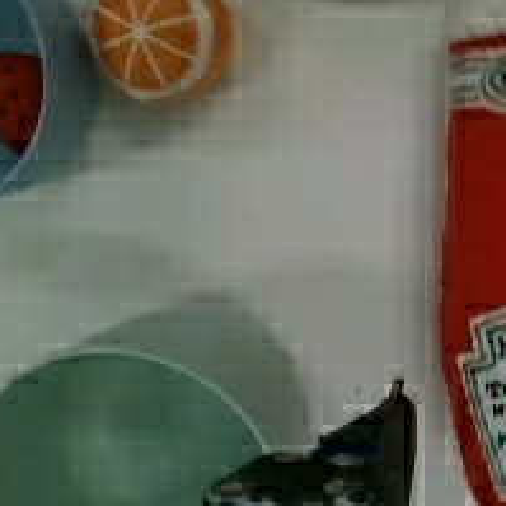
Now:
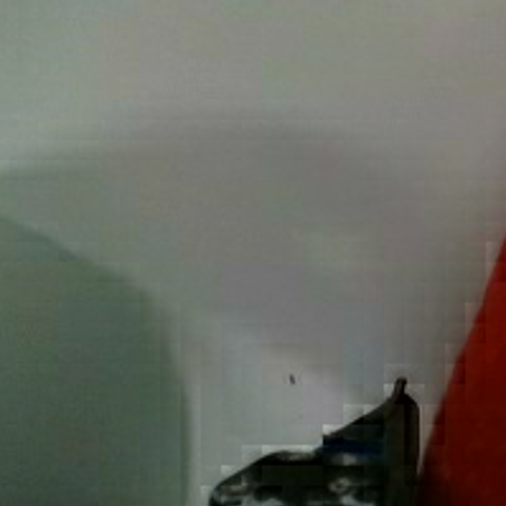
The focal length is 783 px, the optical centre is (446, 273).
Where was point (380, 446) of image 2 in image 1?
on the gripper
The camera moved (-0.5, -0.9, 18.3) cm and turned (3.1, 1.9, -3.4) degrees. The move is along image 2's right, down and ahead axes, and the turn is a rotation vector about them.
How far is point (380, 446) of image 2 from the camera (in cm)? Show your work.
Same point in image 1: it moves with the camera, so can't triangulate
Depth by eye ≈ 12.6 cm
